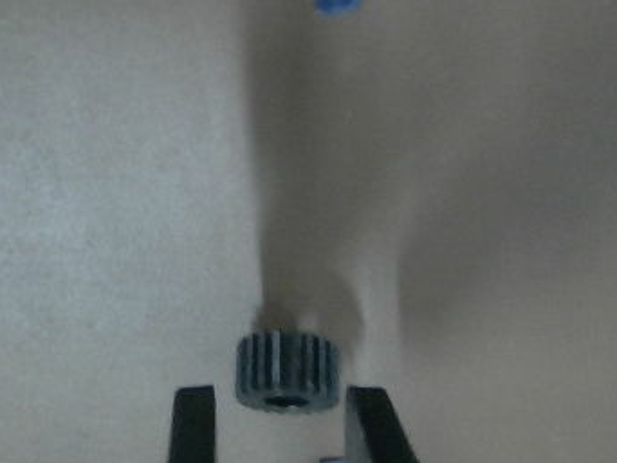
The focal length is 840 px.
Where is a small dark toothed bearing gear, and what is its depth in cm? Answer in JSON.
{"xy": [287, 368], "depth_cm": 16.3}
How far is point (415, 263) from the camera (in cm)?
17.5
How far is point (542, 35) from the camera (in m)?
0.159
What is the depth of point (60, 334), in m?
0.190
